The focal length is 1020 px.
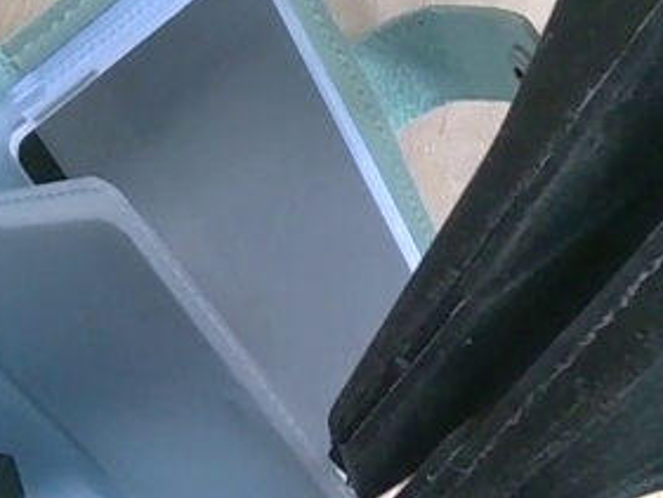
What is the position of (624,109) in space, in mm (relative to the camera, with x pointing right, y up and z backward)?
(28, 13, -99)

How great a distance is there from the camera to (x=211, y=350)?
11.2 cm

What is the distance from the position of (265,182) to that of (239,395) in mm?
79

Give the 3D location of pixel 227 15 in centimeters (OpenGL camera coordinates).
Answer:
(-1.9, 4.1, -18.3)

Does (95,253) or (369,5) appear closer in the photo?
(95,253)

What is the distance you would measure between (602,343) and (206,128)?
10.3cm

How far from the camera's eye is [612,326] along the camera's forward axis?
0.307 ft

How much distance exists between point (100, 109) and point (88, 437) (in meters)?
0.053

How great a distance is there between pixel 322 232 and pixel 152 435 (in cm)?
7.0

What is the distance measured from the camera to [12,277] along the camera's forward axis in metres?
0.127

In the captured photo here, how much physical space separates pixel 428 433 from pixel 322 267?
3.55 inches

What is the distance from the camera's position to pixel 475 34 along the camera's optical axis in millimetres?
209

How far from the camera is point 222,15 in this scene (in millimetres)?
182

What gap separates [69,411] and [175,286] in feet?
0.174

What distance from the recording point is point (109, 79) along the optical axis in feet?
0.548

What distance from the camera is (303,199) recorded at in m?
0.196

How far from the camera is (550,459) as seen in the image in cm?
9.7

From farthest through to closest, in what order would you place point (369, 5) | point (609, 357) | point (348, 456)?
point (369, 5) → point (348, 456) → point (609, 357)

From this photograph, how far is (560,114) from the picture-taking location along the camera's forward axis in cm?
10.2

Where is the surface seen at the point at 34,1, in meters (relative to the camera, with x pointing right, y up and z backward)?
(-0.046, 0.038, -0.158)

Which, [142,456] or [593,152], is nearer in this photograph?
[593,152]

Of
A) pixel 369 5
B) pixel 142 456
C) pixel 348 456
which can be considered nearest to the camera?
pixel 348 456

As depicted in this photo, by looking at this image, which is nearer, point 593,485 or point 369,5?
point 593,485
